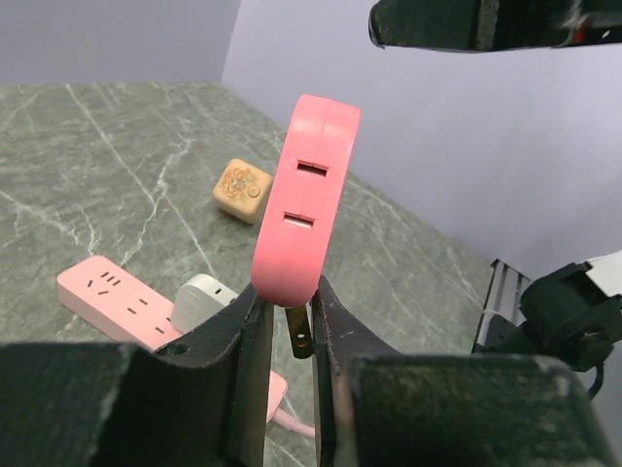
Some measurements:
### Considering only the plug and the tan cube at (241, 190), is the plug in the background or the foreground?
The foreground

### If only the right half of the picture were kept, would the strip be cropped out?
Yes

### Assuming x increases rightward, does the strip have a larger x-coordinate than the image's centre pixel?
No

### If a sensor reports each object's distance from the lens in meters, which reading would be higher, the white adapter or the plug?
The white adapter

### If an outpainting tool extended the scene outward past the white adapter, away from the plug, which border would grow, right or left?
Left

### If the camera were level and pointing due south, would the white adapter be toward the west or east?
East

